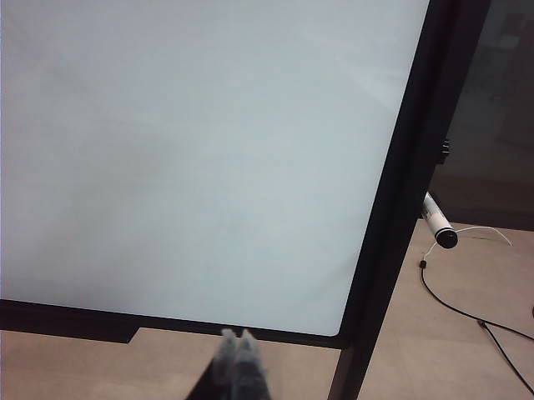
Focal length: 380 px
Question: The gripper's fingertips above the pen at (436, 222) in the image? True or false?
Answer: False

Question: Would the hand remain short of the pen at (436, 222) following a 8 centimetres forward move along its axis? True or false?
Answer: True

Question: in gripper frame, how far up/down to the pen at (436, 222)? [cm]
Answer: Down 9.6 centimetres

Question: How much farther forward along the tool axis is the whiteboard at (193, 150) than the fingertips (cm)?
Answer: 23.9 centimetres

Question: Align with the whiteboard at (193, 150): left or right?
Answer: Left

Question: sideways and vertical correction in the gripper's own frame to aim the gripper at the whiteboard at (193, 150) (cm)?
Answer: Left 6.4 centimetres / down 5.4 centimetres

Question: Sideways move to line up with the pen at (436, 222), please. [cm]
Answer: Right 13.8 centimetres

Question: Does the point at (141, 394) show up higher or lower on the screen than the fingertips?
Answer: Lower

